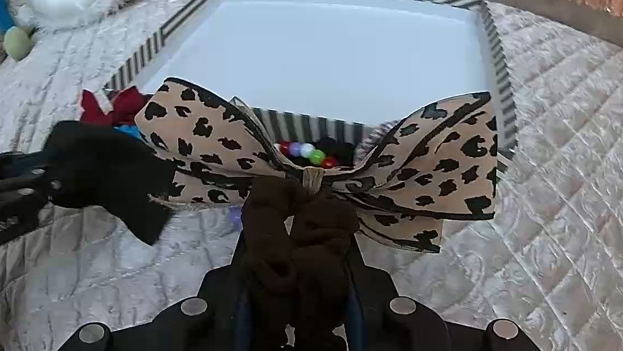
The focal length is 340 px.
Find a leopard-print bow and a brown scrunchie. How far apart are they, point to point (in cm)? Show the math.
Leopard-print bow: at (430, 170), depth ~ 11.6 cm
Brown scrunchie: at (294, 278), depth ~ 9.1 cm
Offset in the image plane ~ 5.7 cm
Depth offset = 11.6 - 9.1 = 2.5 cm
Straight-line distance = sqrt(offset in the image plane**2 + depth offset**2) = sqrt(5.7**2 + 2.5**2) = 6.2 cm
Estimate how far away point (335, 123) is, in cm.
20.7
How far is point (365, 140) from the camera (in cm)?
20.7
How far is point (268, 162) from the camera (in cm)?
12.9
